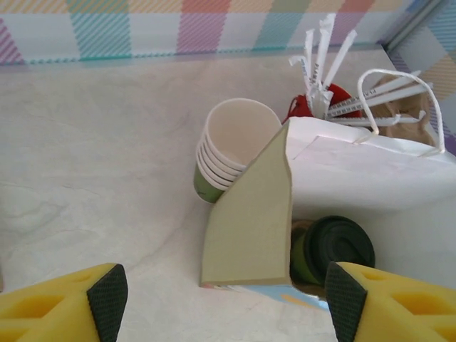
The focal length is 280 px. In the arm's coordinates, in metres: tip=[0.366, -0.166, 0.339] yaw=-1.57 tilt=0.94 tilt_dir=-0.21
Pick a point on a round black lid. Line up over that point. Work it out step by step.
Round black lid: at (336, 239)
Where the gripper would land: (159, 300)
Error right in the image ≈ 0.192 m
Error up in the image ≈ 0.065 m
Image right, in the arm's axes = (cos(yaw), sin(yaw)) = (cos(-1.57), sin(-1.57)) = (0.001, -1.000)
Image up, in the arm's axes = (-sin(yaw), cos(yaw)) = (1.000, 0.001)
Move = error right × image right + error up × image up = 0.192 × (0.001, -1.000) + 0.065 × (1.000, 0.001) = (0.065, -0.192) m
Target = tip + move = (0.366, -0.166) + (0.065, -0.192) = (0.431, -0.358) m
Distance to move = √(0.065² + (-0.192)²) = 0.203 m
Lined up already (within 0.02 m)? 0.203 ≥ 0.02, so no
